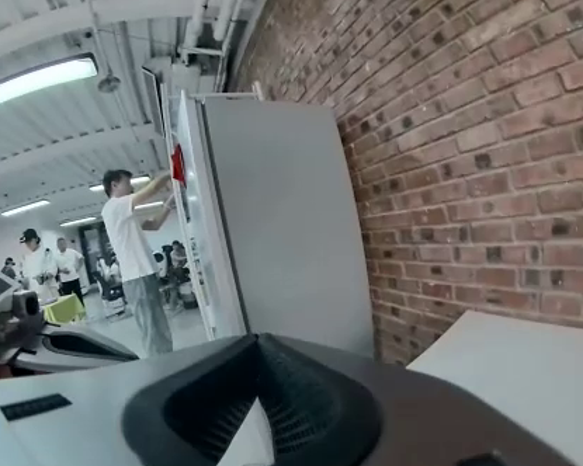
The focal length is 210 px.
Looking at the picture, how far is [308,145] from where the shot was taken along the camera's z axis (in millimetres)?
703

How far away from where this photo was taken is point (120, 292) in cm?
320.1

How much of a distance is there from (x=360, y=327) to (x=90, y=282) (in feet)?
17.111

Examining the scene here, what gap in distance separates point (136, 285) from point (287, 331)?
1.224 metres

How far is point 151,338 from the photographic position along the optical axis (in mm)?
1264

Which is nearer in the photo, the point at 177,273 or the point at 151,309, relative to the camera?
the point at 151,309

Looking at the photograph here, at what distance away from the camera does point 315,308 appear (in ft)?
2.244

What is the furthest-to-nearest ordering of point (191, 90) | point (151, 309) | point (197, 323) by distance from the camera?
point (197, 323) → point (191, 90) → point (151, 309)

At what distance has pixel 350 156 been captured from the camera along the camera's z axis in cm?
85.9

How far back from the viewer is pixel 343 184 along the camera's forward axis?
0.773m

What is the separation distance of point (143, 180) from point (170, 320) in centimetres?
282.3

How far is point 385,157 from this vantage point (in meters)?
0.717

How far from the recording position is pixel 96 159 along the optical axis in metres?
2.851

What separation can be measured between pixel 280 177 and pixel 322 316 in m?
0.477

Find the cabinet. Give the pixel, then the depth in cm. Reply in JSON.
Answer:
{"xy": [274, 219], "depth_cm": 62.3}

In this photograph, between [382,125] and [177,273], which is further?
[177,273]

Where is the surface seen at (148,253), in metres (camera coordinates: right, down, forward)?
(-1.021, 0.147, 1.313)

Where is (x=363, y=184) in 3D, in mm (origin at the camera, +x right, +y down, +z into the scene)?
(287, -192, 834)
